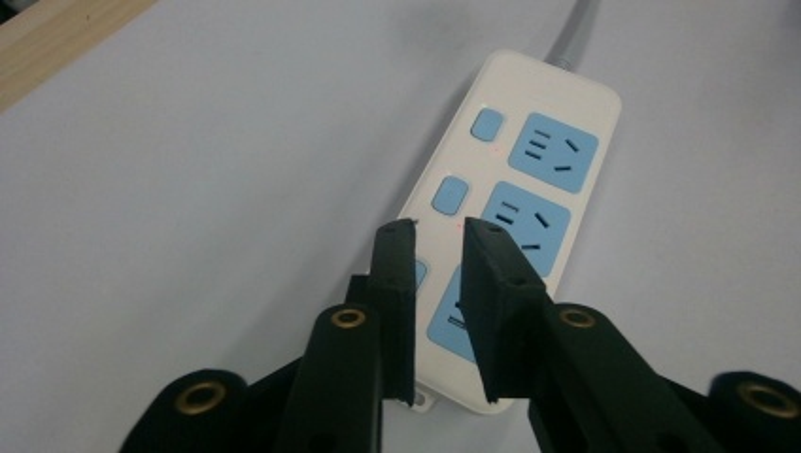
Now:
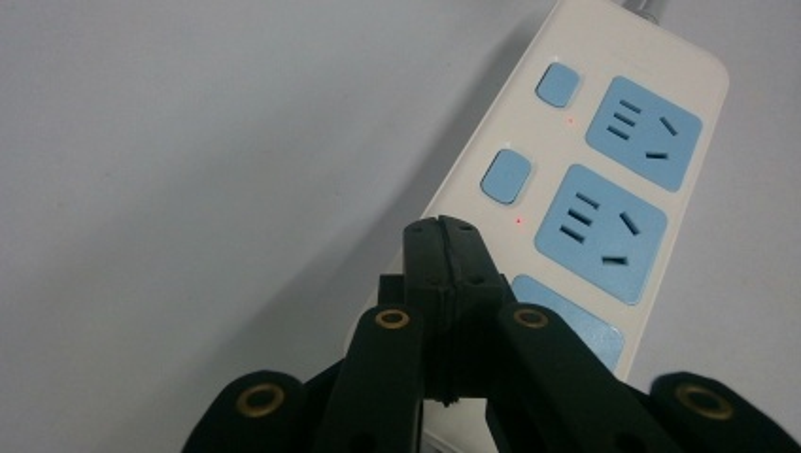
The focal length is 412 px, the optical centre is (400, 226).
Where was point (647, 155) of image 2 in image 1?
[555, 169]
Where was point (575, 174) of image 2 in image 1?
[500, 188]
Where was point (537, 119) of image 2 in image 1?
[471, 152]
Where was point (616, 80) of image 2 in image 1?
[531, 115]
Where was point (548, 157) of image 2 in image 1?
[480, 178]
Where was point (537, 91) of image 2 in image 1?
[471, 131]
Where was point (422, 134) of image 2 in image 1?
[397, 169]
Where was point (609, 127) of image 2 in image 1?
[526, 151]
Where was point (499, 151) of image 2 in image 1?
[445, 178]
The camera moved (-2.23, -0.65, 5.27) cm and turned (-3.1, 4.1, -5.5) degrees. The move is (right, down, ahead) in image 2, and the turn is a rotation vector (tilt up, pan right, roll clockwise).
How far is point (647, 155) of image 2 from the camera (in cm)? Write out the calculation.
Same point in image 1: (555, 169)
Lens distortion: small
Without the rotation = (555, 169) rotated by (3.1, -4.1, 5.5) degrees = (529, 161)
Shift in x = 529 - 647 = -118 px
Pixels from centre = 529 - 400 = 129 px
Depth = (focal length · move right - pixels from centre · move ahead) / shift = (412 · (-2.23) - 129 · 5.27) / (-118) = (-918.76 - 679.83) / (-118) = -1598.59 / (-118) = 13.5 cm
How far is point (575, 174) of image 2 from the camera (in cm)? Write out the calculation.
Same point in image 1: (500, 188)
Lens distortion: small
Without the rotation = (500, 188) rotated by (3.1, -4.1, 5.5) degrees = (474, 174)
Shift in x = 474 - 575 = -101 px
Pixels from centre = 474 - 400 = 74 px
Depth = (focal length · move right - pixels from centre · move ahead) / shift = (412 · (-2.23) - 74 · 5.27) / (-101) = (-918.76 - 389.98) / (-101) = -1308.74 / (-101) = 13.0 cm
